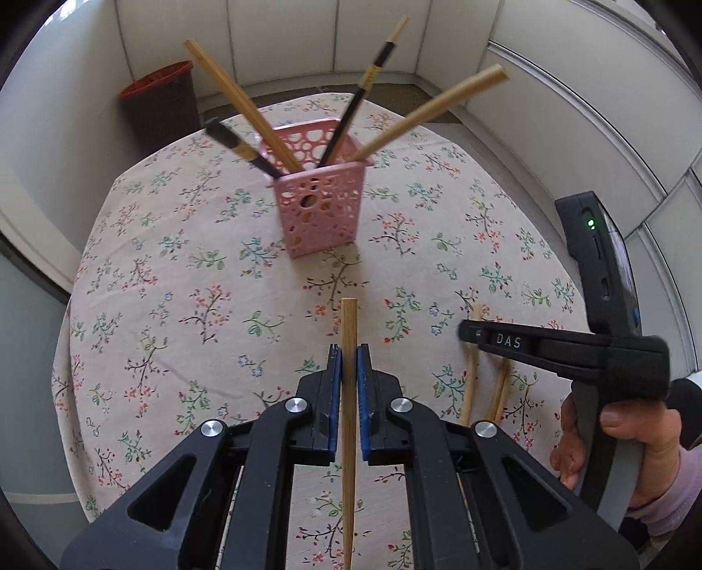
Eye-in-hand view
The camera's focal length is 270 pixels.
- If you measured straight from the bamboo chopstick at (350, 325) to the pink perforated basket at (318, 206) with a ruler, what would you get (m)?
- About 0.112 m, straight-line.
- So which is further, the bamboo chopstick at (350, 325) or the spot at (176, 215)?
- The farther one is the spot at (176, 215).
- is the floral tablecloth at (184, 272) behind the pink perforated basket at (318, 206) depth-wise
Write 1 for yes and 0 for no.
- 1
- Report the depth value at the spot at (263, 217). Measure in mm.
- The camera is 271 mm from the spot at (263, 217).
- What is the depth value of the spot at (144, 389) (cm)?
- Close to 18.0 cm.
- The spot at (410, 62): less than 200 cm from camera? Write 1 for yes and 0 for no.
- 1
